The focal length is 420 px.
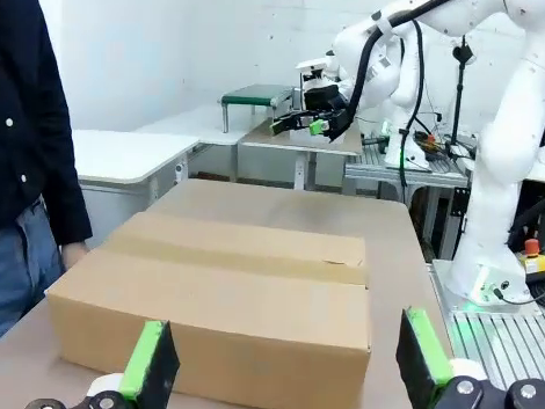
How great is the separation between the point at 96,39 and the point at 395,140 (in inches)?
63.12

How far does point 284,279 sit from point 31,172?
426mm

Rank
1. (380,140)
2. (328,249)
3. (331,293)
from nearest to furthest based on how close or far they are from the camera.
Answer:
(331,293)
(328,249)
(380,140)

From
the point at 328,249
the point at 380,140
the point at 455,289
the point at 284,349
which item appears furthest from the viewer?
the point at 380,140

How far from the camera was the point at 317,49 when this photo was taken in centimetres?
309.9

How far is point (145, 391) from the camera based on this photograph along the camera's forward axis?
0.344 ft

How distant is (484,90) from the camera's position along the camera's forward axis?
310.2cm

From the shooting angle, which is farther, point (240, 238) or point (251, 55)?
point (251, 55)

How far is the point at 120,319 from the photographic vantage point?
0.401m

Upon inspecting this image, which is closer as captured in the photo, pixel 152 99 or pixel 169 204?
pixel 169 204

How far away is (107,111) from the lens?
2.186 m

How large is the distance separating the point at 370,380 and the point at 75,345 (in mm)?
346

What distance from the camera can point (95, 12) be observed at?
1.888m

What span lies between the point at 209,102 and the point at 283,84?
61.9 cm

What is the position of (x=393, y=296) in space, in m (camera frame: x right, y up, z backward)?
(0.192, -0.145, -0.639)

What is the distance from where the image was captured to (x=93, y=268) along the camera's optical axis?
471 mm

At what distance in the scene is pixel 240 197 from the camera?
1.006 m

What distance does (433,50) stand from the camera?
9.905 feet

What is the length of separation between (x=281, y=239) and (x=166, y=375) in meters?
0.451

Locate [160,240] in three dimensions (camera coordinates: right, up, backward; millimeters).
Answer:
(-149, -48, -550)

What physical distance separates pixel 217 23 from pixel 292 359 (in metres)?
3.164

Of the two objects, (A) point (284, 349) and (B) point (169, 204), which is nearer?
(A) point (284, 349)

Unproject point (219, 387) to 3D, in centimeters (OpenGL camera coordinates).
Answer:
(-5.3, -19.0, -40.7)
